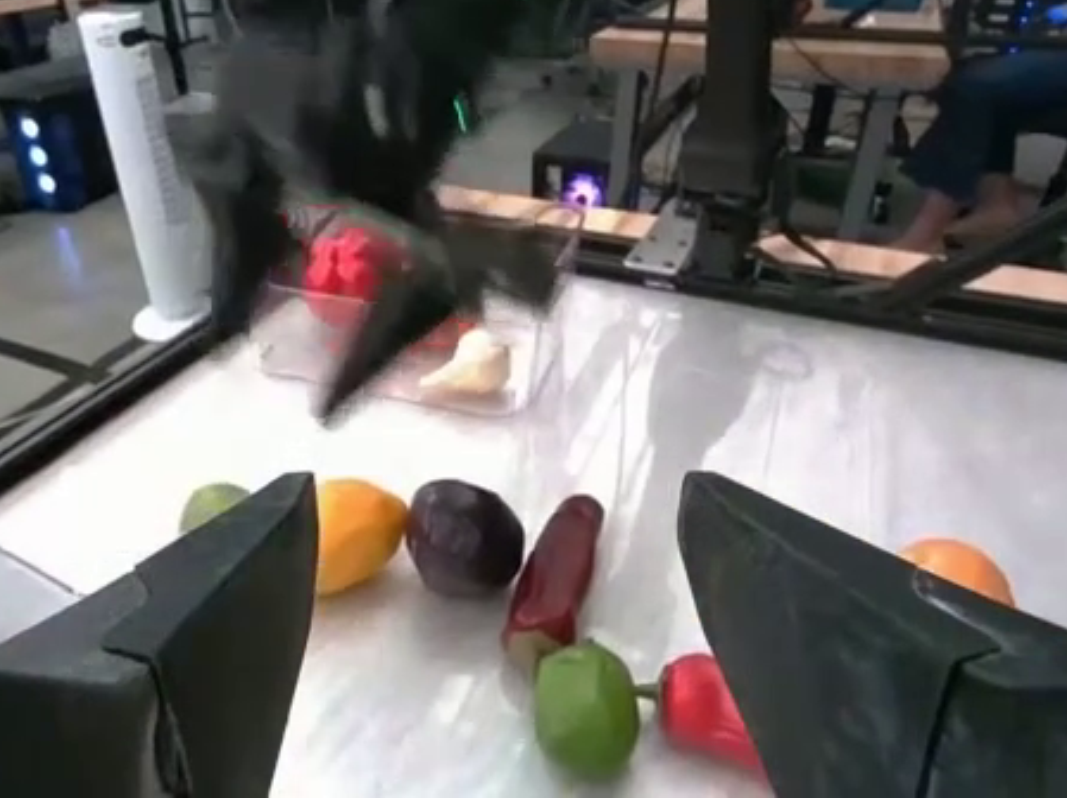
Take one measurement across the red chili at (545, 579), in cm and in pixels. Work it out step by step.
True size ≈ 3.5 cm
Opposite edges: (521, 573), (587, 591)
Apparent size = sqrt((587 - 521)^2 + (591 - 573)^2) = 68 px
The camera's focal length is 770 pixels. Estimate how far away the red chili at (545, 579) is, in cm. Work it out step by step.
Depth = focal length * true size / apparent size = 770 * 3.5 / 68 = 39.6 cm
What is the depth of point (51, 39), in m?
3.76
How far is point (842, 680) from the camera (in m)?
0.07
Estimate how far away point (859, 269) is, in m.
0.72
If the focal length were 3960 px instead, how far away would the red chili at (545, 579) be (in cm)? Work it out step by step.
Depth = focal length * true size / apparent size = 3960 * 3.5 / 68 = 203.8 cm
